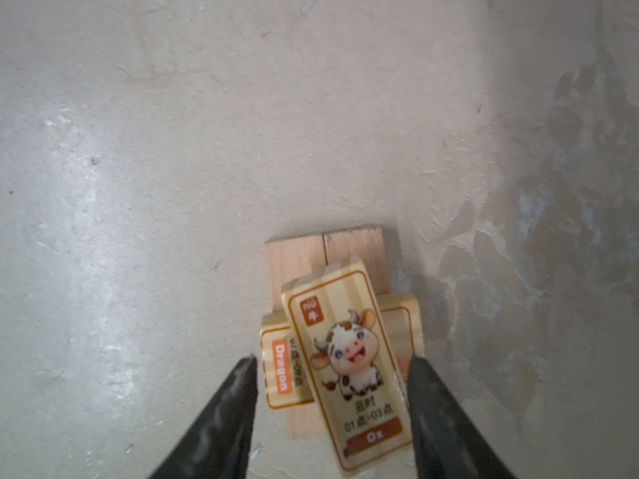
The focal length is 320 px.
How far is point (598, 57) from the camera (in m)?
0.164
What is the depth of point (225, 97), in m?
0.145
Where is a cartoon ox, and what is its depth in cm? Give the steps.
Pixel: (349, 349)
Edge pixels: (342, 321), (349, 399)
Apparent size = sqrt((349 - 342)^2 + (399 - 321)^2) = 78 px
Real size: about 2.4 cm
Depth = focal length * real size / apparent size = 320 * 2.4 / 78 = 9.8 cm
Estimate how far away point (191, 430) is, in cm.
6.8
